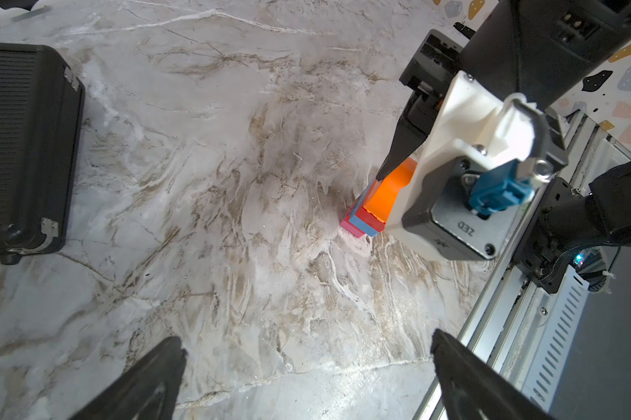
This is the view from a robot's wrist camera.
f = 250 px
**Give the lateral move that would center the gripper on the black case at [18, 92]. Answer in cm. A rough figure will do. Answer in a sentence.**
The side offset from the fingertips to the black case at [18, 92] works out to 29 centimetres left.

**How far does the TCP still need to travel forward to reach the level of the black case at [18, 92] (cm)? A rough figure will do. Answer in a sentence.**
Moving straight along its axis, the tool tip reaches the level of the black case at [18, 92] after 21 centimetres.

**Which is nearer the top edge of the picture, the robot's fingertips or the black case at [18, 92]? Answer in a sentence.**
The black case at [18, 92] is nearer the top of the picture than the robot's fingertips.

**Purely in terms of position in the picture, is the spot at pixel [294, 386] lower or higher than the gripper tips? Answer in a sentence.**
In the picture, the spot at pixel [294, 386] appears lower than the gripper tips.

